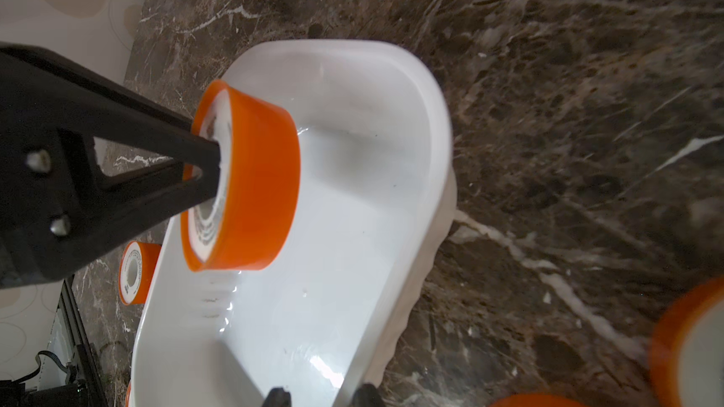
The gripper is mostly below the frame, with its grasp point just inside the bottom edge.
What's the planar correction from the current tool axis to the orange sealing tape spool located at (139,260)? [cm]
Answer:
Left 21.6 centimeters and down 8.1 centimeters.
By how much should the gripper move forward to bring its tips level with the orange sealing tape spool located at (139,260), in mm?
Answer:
Approx. 221 millimeters.
